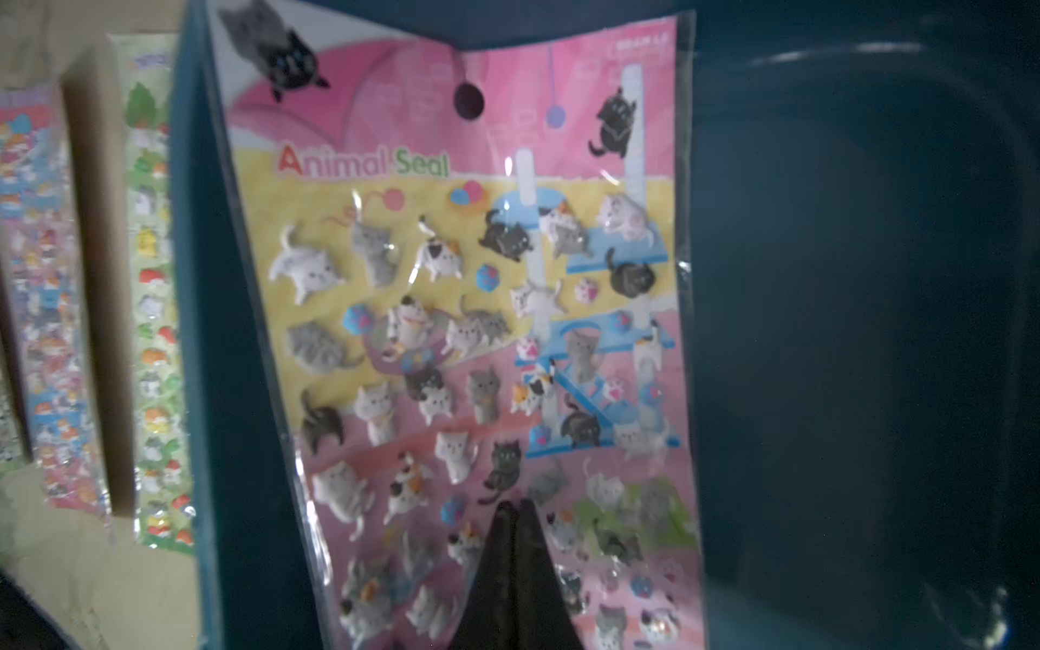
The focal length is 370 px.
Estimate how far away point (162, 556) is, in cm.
19.2
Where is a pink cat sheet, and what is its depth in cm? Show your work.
Pixel: (456, 188)
Edges: (264, 327), (679, 319)
Apparent span = √((679 − 264)² + (327 − 319)²) = 415 px
True span ≈ 9.8 cm
Depth = focal length × true span / apparent span = 370 × 9.8 / 415 = 8.7 cm
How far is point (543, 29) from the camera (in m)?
0.086
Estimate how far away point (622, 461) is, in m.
0.100
